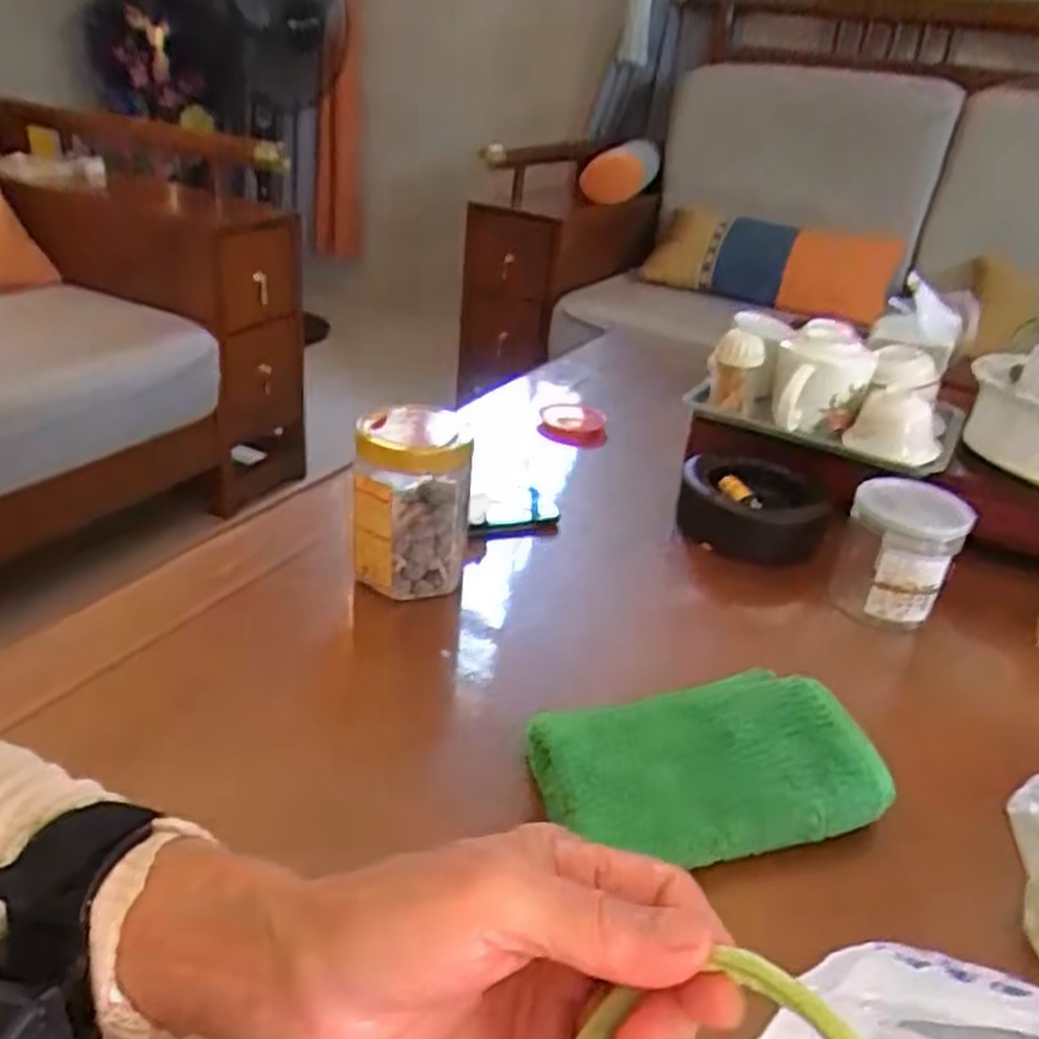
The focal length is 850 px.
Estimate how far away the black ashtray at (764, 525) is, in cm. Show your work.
Edges: (676, 510), (830, 510)
True size ≈ 14.7 cm
Size in the image = 830 − 676 = 154 px
Distance = focal length × true size / size in the image = 850 × 14.7 / 154 = 81.1 cm
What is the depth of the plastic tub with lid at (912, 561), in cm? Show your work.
Edges: (923, 481), (883, 623)
True size ≈ 12.0 cm
Size in the image = √((923 − 883)² + (623 − 481)²) = 148 px
Distance = focal length × true size / size in the image = 850 × 12.0 / 148 = 68.9 cm
